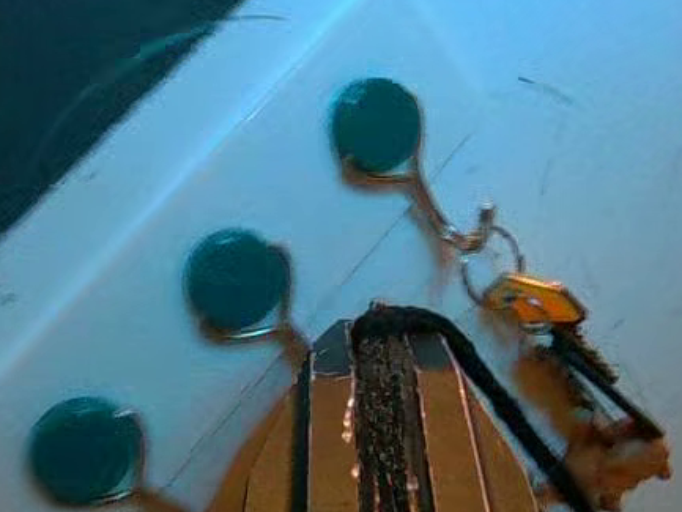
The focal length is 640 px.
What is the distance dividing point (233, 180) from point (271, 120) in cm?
1.4

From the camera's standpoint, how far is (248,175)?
0.421ft

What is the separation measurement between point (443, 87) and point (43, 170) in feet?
0.28

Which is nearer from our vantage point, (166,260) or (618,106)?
(166,260)

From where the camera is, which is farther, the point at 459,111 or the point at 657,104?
the point at 657,104

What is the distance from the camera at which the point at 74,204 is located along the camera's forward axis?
11.5cm

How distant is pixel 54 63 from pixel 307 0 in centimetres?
5.1

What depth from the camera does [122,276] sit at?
4.72 inches

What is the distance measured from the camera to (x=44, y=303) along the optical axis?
0.376 ft

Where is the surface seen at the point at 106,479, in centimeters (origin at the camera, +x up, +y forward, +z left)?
(-4.4, 12.3, 4.6)

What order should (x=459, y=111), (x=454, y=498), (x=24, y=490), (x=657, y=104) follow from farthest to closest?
(x=657, y=104) > (x=459, y=111) > (x=24, y=490) > (x=454, y=498)

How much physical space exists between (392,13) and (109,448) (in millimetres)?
107

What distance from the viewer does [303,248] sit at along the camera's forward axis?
13.6 centimetres

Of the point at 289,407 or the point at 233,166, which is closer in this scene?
the point at 289,407

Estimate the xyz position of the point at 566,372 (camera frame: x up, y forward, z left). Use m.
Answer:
(-0.031, 0.172, -0.059)

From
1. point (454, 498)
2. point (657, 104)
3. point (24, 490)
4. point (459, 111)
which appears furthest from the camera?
point (657, 104)

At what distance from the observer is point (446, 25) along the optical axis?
0.473 ft

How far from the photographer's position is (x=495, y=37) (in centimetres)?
15.0

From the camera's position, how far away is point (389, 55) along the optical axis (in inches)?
5.47

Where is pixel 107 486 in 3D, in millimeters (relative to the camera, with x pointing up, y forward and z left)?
(-46, 123, 46)

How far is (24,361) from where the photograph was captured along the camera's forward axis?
0.375ft

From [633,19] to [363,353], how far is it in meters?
0.13
